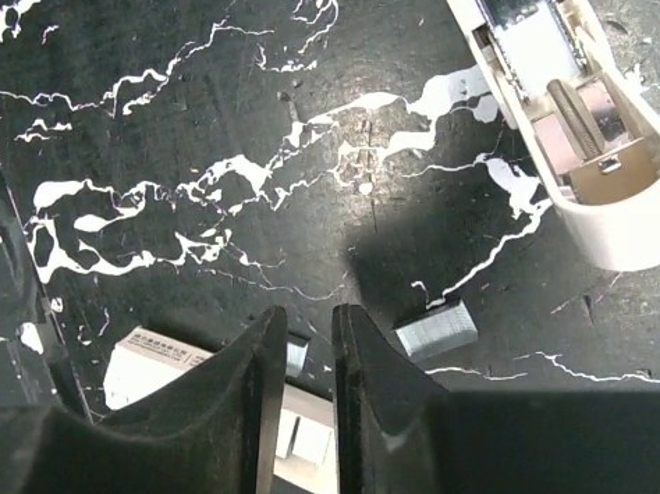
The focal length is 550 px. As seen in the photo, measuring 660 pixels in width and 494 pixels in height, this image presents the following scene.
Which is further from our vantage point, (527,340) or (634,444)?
(527,340)

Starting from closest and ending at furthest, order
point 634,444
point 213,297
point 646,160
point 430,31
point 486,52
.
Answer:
1. point 634,444
2. point 646,160
3. point 486,52
4. point 430,31
5. point 213,297

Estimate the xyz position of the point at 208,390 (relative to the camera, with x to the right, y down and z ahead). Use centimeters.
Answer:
(-1.9, 2.2, 8.5)

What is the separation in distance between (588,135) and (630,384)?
0.295ft

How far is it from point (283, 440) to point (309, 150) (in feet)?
0.343

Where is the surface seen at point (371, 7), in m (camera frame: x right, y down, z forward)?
(0.012, -0.069, 0.159)

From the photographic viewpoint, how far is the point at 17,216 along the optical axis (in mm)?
224

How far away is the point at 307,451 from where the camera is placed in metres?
0.199

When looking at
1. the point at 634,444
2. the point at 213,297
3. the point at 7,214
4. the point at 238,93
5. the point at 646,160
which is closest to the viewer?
the point at 634,444

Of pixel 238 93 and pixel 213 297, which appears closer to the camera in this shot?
pixel 238 93

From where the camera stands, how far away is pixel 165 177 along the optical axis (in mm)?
196

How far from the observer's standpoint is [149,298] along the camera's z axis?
212mm

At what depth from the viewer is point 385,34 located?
16.0 centimetres

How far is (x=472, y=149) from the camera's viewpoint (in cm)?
16.0

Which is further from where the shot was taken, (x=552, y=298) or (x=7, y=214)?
(x=7, y=214)

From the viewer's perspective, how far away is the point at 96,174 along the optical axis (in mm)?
205

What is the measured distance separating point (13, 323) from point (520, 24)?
234 millimetres

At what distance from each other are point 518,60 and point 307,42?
0.216ft

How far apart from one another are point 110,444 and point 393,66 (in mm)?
142

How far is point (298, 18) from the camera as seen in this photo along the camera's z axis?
0.166 m

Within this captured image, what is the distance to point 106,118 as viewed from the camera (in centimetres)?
19.7

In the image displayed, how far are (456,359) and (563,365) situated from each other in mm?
33

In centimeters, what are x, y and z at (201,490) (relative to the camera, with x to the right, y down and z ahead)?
(-1.6, 3.0, 6.6)
